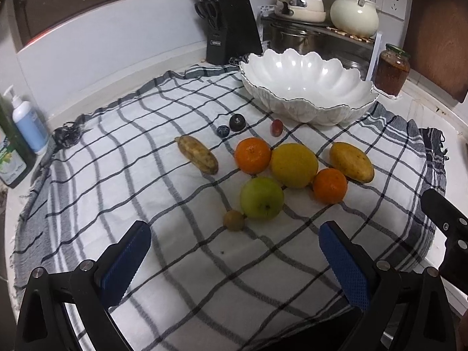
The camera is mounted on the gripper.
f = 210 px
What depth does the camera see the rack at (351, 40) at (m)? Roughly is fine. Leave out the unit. 0.42
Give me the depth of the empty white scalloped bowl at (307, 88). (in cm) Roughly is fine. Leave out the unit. 45
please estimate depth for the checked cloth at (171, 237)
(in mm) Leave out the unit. 219
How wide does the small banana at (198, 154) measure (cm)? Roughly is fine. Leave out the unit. 3
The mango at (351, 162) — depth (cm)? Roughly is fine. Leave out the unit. 25
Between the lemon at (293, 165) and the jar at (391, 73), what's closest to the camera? lemon
